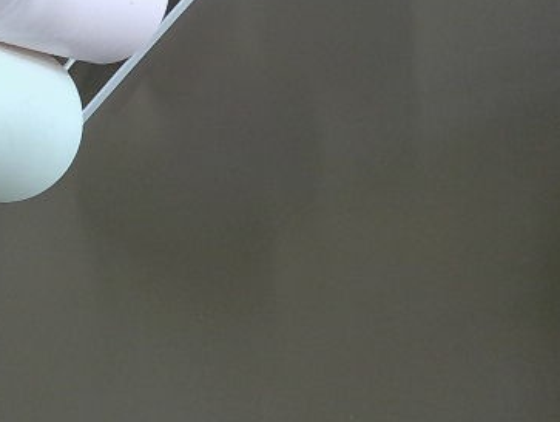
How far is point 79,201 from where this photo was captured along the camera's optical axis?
0.419 meters

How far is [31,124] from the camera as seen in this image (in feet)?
0.952

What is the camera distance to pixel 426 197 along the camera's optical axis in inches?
16.21

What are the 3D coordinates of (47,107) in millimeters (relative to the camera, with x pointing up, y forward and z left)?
(44, 302, 100)

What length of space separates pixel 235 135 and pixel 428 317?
0.490 feet

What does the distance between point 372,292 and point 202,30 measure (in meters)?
0.180

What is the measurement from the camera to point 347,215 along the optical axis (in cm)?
41.4

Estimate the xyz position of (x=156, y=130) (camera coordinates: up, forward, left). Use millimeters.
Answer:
(47, 416, 73)

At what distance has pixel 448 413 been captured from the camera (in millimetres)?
415

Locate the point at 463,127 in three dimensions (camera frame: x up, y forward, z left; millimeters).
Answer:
(47, 410, -103)

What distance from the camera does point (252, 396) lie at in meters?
0.418

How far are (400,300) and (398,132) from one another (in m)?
0.095

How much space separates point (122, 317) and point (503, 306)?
0.216m

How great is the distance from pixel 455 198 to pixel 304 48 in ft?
0.395

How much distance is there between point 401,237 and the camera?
1.355 ft

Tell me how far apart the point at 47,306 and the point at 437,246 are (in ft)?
0.750

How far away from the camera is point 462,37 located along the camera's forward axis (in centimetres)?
40.9

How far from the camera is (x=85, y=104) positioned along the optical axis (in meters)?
0.415
